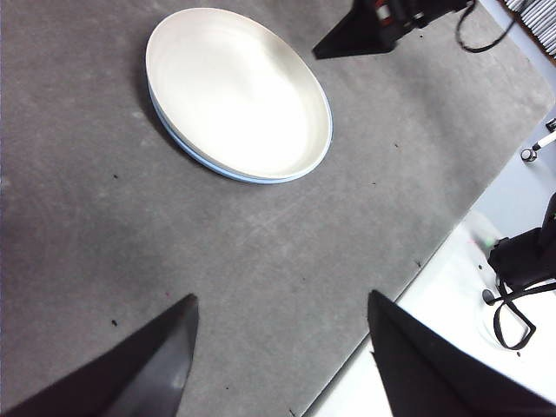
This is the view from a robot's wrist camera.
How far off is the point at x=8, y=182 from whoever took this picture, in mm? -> Roughly 300 millimetres.
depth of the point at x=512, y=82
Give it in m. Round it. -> Estimated at 0.74 metres.
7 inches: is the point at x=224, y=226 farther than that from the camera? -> Yep.
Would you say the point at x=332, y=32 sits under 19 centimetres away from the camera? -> Nope.
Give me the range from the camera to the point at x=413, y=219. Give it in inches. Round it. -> The camera is 19 inches from the point at x=413, y=219.
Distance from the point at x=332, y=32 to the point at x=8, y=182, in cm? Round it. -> I get 32 centimetres.
